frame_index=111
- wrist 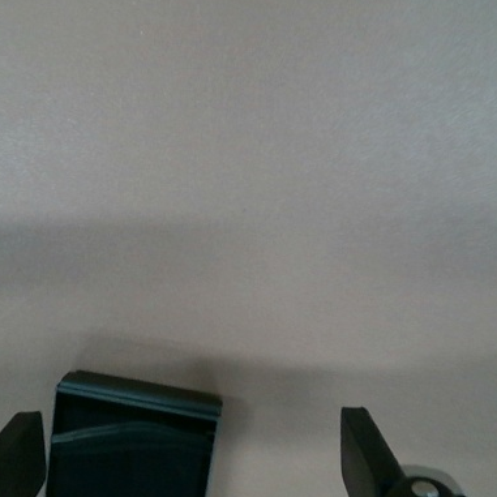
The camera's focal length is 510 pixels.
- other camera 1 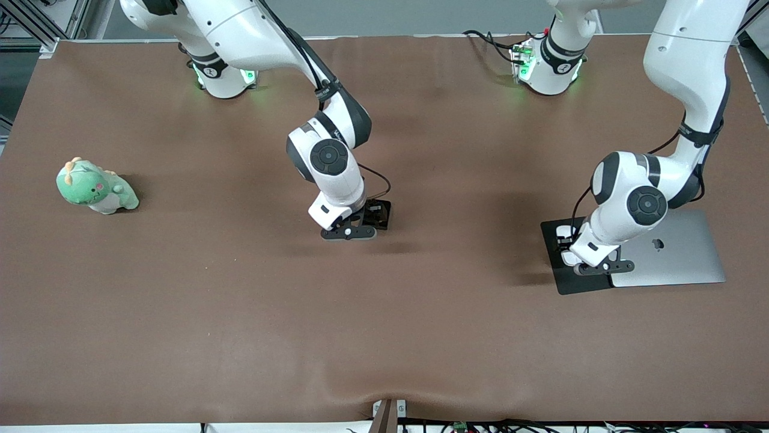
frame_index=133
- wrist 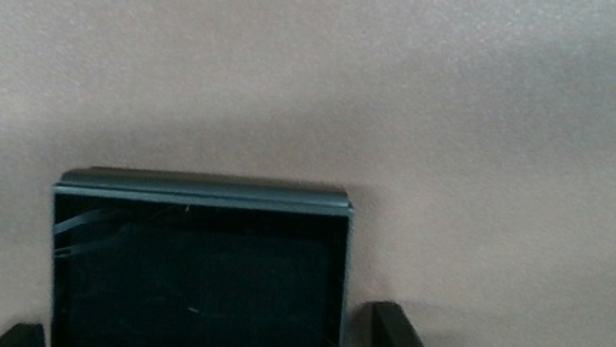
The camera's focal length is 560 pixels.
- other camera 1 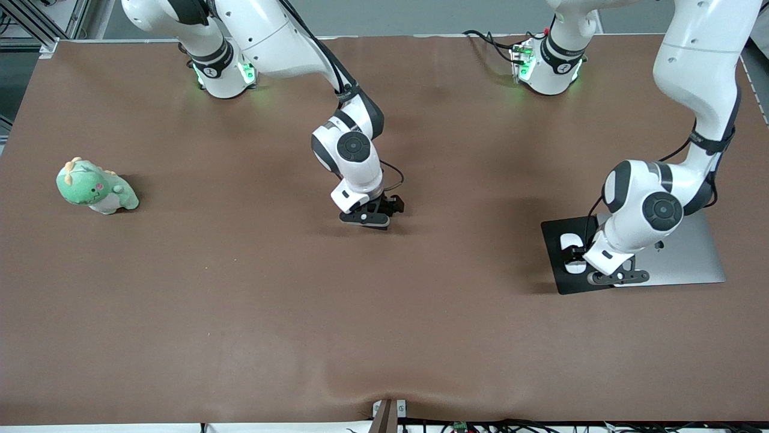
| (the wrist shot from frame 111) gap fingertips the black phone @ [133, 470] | 7.1cm |
